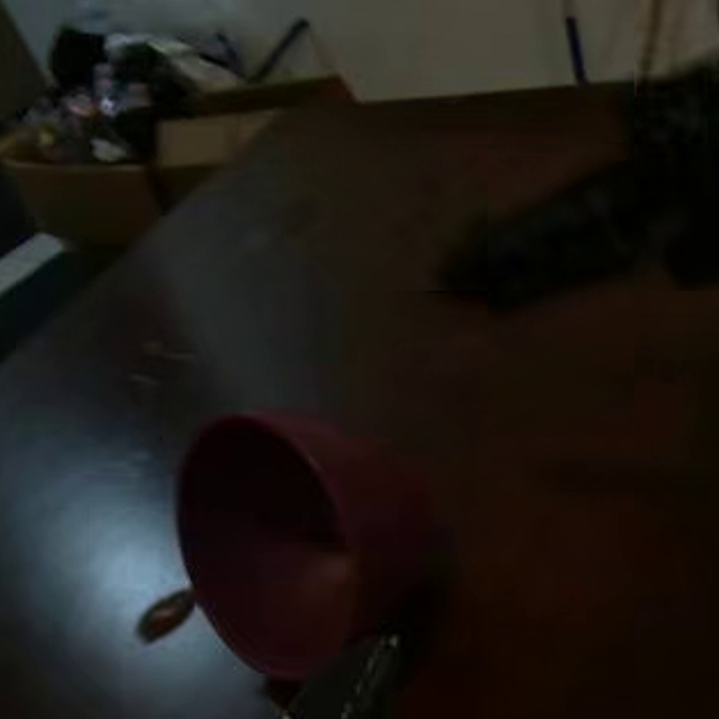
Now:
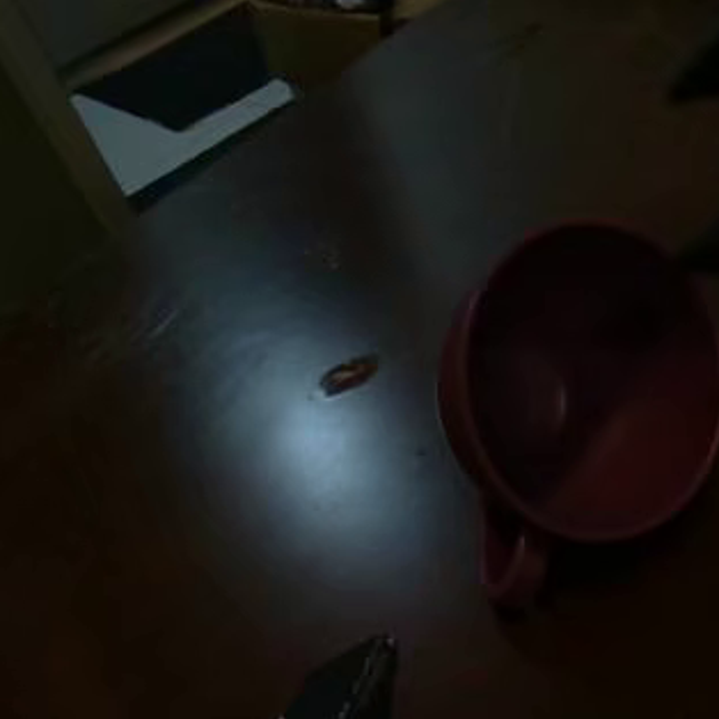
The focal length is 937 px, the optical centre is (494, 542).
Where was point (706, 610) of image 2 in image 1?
out of view
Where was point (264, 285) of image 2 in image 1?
[35, 520]
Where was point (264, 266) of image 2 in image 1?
[33, 499]
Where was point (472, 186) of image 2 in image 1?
[240, 388]
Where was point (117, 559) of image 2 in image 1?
out of view
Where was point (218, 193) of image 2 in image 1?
out of view
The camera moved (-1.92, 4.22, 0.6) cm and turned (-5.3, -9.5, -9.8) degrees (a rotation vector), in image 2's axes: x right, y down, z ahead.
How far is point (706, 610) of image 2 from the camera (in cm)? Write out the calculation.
In image 1: out of view, so can't triangulate
Depth: about 24.6 cm
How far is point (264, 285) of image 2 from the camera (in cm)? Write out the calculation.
In image 1: (35, 520)
Lens distortion: small
Corrected for the turn = (35, 520) rotated by (5.3, 9.5, 9.8) degrees = (227, 376)
Parallax in y = 376 - 285 = 91 px
Pixels from centre = 376 - 542 = -166 px
Depth = (focal length * move down - pixels from centre * move ahead) / parallax = (937 * 4.22 - (-166) * 0.6) / 91 = (3954.14 - (-99.6)) / 91 = 4053.74 / 91 = 44.5 cm
